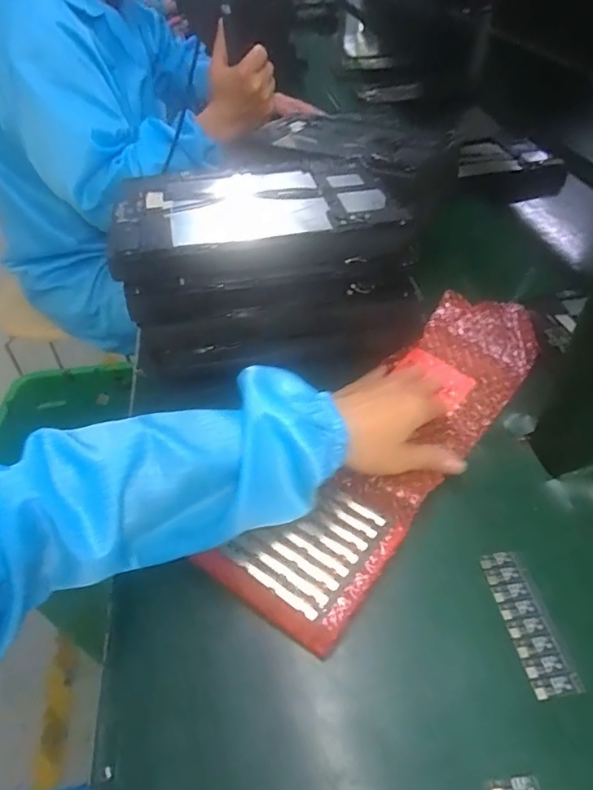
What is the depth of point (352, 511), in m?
0.434
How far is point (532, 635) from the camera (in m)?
0.344
